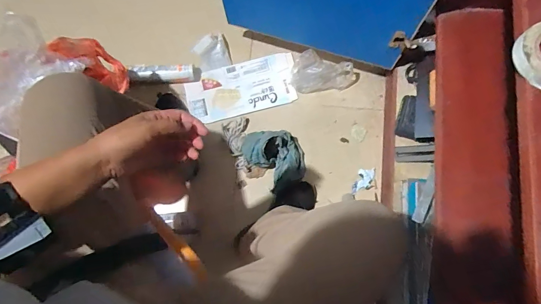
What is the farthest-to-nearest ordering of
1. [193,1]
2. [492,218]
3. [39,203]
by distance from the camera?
[193,1] → [492,218] → [39,203]

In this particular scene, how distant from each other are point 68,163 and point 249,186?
0.609 metres

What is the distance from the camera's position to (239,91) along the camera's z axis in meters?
1.024

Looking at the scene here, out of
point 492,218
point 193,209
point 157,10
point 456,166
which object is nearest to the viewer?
point 492,218

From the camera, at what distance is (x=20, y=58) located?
2.284 ft

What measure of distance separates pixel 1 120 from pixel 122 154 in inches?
19.70

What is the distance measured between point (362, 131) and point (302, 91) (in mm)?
214

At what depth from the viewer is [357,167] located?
3.151ft

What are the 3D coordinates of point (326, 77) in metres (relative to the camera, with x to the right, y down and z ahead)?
(0.165, -0.221, 1.002)

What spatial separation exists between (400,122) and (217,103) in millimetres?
522

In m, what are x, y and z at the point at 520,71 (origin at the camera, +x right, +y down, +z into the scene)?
(0.306, -0.099, 0.414)

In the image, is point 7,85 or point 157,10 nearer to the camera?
point 7,85

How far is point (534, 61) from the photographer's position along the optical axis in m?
0.403

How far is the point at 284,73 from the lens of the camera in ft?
3.366

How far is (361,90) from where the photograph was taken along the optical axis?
101.5 centimetres

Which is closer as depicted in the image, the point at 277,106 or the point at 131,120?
the point at 131,120

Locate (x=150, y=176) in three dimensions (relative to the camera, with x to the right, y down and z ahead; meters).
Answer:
(-0.341, 0.070, 0.964)

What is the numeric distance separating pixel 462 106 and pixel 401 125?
20.4 centimetres

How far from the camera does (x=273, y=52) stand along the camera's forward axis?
3.509 ft

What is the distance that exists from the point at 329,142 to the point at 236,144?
0.271 m

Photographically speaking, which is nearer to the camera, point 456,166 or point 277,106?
point 456,166

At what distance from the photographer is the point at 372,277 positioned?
0.473m

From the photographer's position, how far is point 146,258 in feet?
1.674
